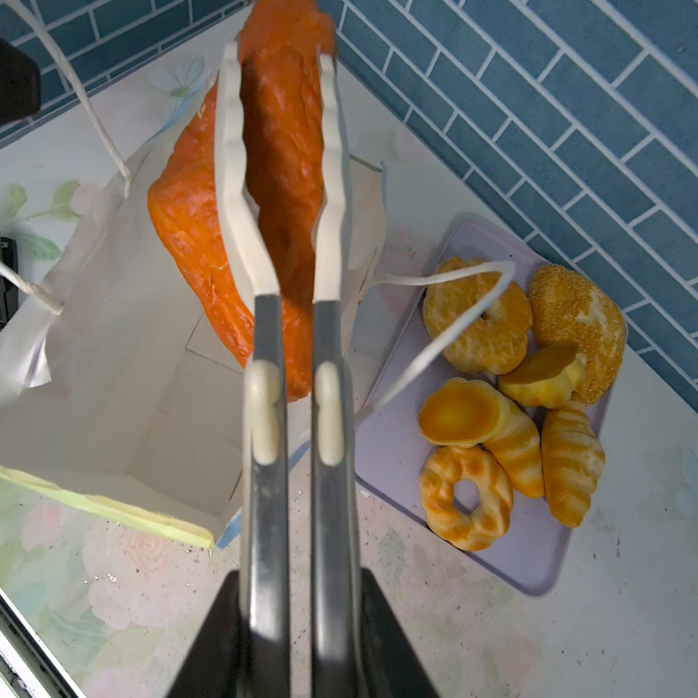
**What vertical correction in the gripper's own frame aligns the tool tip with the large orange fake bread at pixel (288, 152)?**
up 3.5 in

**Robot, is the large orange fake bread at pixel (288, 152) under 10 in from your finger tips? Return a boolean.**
true

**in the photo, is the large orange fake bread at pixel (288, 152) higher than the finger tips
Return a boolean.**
true

